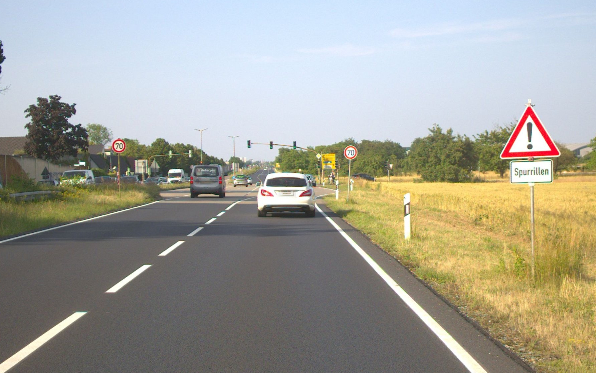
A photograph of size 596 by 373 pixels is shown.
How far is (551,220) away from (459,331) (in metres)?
18.3

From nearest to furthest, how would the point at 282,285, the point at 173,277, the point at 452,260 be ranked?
the point at 282,285 → the point at 173,277 → the point at 452,260

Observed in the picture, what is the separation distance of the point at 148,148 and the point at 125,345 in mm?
39704

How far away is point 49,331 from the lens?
10659mm

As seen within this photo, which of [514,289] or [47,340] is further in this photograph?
[514,289]

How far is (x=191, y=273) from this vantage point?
17.0 meters

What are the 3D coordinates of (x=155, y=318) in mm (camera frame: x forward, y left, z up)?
(11519, 1435, -1326)

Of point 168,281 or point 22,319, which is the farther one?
point 168,281

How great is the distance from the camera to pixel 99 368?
8.76 m

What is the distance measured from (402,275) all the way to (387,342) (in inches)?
262

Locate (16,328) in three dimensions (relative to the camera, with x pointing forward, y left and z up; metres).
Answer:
(10.94, 2.70, -1.35)

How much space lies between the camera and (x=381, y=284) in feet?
49.9

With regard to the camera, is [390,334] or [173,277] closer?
[390,334]

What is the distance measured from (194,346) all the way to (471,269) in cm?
896

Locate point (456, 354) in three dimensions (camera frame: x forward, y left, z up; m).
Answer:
(9.43, -1.31, -1.37)

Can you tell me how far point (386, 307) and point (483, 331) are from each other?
184cm

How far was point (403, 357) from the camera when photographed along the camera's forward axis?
9294 mm

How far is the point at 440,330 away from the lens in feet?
35.5

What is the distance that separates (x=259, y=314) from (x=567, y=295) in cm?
478

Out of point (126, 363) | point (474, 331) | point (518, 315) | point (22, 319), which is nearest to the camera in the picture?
point (126, 363)

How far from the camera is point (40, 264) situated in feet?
60.2

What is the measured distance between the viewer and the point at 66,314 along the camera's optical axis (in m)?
11.9

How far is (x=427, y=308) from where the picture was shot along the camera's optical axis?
12.5 m
